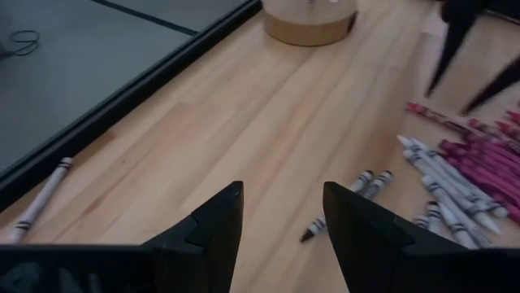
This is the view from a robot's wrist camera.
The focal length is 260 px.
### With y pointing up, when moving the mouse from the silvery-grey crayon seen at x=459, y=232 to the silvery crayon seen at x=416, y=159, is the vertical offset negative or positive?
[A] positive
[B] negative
A

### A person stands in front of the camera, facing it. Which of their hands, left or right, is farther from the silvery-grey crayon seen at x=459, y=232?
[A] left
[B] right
B

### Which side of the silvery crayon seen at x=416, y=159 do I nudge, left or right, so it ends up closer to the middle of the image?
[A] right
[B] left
A

